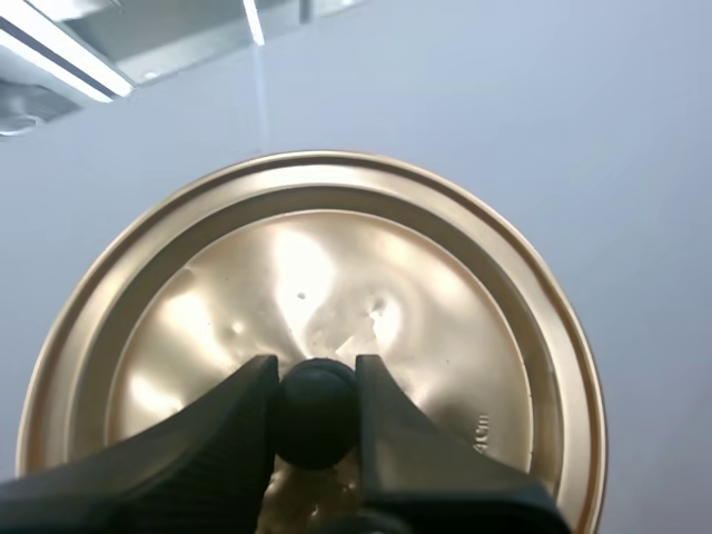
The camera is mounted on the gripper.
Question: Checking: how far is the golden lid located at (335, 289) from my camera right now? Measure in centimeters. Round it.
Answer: I'd estimate 15 centimeters.

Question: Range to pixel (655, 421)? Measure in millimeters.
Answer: Its depth is about 302 millimeters.

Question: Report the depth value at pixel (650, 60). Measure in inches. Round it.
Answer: The depth is 14 inches.

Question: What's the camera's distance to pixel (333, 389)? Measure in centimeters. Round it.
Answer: Estimated at 12 centimeters.

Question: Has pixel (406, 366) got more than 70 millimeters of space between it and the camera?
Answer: Yes.

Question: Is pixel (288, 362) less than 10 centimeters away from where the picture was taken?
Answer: No.

